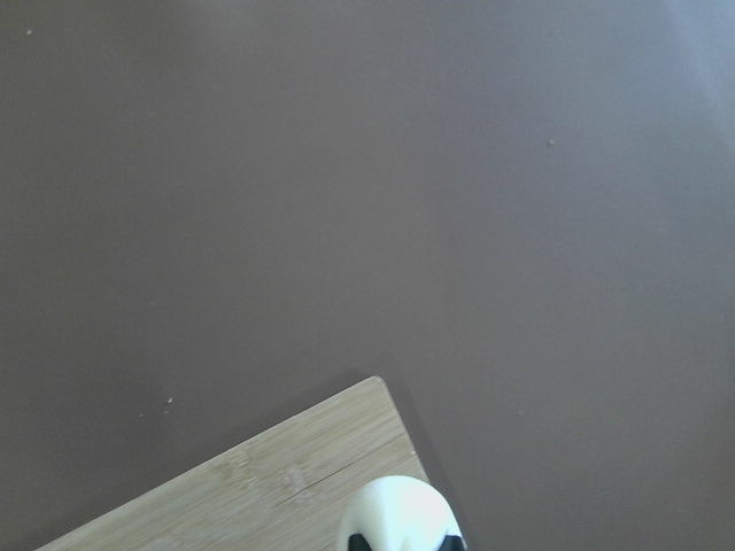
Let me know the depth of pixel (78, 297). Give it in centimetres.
28.1 cm.
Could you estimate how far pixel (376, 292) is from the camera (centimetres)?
31.8 cm.
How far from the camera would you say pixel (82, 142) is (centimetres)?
29.2 cm.
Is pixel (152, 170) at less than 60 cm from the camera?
Yes.
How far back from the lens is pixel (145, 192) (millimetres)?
296 mm.
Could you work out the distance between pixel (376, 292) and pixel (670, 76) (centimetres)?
27.7 cm.
